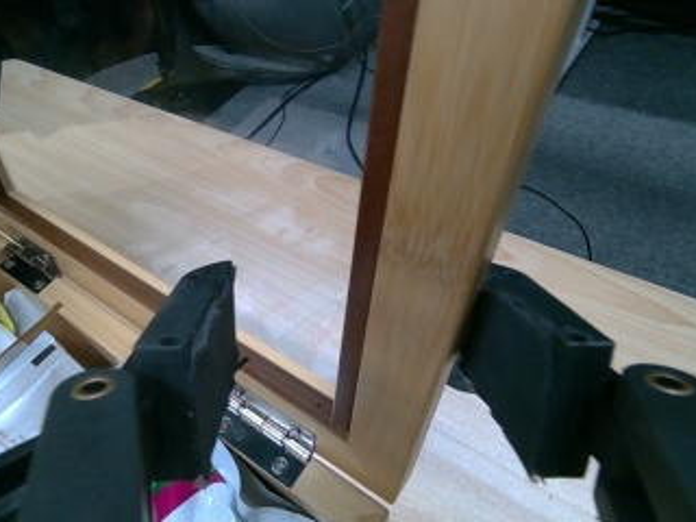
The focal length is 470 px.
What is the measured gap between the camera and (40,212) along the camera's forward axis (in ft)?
0.642

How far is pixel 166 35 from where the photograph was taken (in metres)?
1.429

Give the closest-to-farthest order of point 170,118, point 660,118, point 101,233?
point 101,233 < point 170,118 < point 660,118

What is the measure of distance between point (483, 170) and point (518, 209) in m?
1.209

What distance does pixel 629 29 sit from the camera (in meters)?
1.675

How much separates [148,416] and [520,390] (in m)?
0.057

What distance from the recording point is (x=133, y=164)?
1.164 ft

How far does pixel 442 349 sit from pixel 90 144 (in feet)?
1.264

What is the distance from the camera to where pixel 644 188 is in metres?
1.227

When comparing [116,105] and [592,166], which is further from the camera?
[592,166]

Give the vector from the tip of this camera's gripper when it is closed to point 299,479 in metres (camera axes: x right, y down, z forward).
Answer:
(-0.014, 0.060, 0.030)

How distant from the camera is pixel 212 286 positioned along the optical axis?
90mm

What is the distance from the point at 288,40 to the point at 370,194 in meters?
1.607

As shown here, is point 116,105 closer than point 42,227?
No

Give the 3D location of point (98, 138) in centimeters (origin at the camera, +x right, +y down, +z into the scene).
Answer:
(-20.8, -10.3, 37.8)

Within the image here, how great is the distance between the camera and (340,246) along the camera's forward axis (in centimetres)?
29.6

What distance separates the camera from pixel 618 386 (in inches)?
2.70

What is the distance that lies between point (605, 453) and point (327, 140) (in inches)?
54.47

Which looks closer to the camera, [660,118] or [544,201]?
[544,201]

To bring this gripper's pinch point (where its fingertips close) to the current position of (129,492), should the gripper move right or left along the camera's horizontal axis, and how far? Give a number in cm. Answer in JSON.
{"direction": "left", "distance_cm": 2.2}

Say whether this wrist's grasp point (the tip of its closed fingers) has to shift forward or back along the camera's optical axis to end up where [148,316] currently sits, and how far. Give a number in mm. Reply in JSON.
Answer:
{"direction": "forward", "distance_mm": 56}

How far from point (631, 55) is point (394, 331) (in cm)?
187.4

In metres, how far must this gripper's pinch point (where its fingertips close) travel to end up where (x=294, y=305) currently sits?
0.162

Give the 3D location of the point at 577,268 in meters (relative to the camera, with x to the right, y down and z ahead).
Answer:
(0.130, 0.004, 0.280)

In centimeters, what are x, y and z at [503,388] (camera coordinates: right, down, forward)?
(2.6, 2.2, 8.3)

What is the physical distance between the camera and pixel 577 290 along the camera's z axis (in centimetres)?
27.1

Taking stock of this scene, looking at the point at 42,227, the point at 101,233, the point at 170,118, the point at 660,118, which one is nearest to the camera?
the point at 42,227
